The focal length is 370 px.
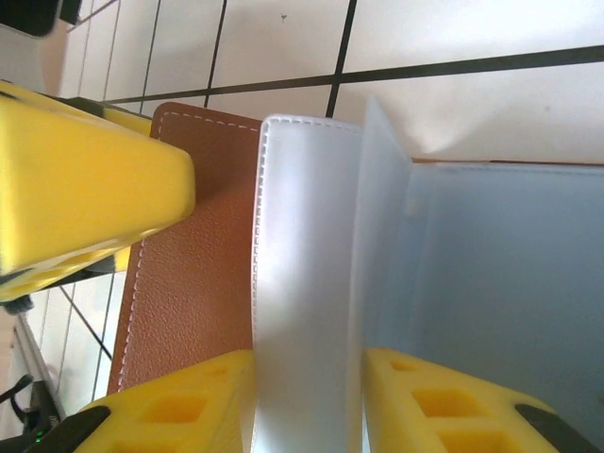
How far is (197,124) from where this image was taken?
0.105 m

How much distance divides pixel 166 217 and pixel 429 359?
0.275 ft

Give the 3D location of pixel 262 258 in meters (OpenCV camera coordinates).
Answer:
(-0.008, 0.006, 0.081)

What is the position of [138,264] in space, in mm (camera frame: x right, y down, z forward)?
(-48, 10, 109)

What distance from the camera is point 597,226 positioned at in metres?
0.085

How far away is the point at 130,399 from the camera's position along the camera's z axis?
0.067 meters

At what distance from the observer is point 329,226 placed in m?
0.082

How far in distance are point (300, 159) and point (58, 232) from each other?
51mm

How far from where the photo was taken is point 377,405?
75 millimetres

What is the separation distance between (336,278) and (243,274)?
31 mm

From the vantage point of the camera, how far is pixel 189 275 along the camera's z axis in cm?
10.5

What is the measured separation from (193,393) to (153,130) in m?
0.080

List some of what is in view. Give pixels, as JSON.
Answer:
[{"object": "clear inner sleeve", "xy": [302, 264]}]

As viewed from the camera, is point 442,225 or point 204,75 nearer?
point 442,225

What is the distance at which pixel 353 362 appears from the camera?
0.290 ft

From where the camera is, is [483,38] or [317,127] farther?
[483,38]

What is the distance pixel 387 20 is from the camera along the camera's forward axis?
0.429 ft

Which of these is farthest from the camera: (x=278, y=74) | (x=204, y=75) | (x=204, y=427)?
(x=204, y=75)
